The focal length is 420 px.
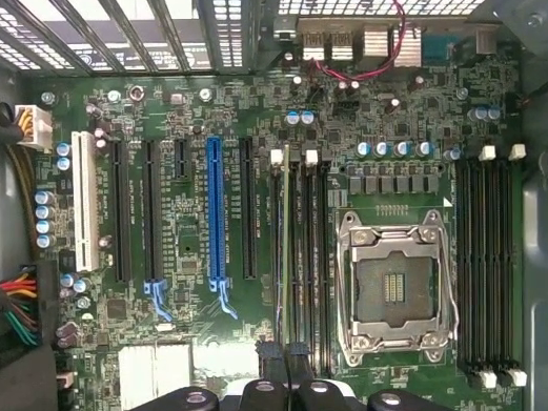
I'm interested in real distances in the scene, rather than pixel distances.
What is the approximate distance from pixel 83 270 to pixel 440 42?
27.1 cm

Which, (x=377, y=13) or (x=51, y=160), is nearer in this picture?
(x=377, y=13)

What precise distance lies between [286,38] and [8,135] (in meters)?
0.165

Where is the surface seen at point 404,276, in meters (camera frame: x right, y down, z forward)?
(0.087, 0.048, 0.276)

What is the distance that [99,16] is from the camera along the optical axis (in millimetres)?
193

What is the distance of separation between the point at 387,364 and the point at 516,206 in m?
0.140

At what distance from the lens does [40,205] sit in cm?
26.1

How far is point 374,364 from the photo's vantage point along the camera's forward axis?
0.276 m

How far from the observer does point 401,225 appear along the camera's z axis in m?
0.278

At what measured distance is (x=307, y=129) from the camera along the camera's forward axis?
0.909ft

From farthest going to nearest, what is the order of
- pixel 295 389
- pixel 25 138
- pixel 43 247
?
pixel 43 247 → pixel 25 138 → pixel 295 389

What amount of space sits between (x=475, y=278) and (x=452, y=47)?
154mm

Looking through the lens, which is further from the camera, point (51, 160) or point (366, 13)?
point (51, 160)

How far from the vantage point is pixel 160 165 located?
0.269m

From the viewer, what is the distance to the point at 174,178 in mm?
270

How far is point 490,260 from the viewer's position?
27.9 cm

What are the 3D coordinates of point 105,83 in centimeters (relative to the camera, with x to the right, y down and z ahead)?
(-10.9, -7.9, 26.9)

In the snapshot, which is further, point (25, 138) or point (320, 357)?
point (320, 357)

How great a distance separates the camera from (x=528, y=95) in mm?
274

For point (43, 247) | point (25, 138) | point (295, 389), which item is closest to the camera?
point (295, 389)

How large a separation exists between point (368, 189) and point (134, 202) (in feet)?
0.504

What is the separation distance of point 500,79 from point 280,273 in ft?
0.657

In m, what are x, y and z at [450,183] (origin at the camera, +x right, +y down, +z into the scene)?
(0.120, -0.015, 0.283)
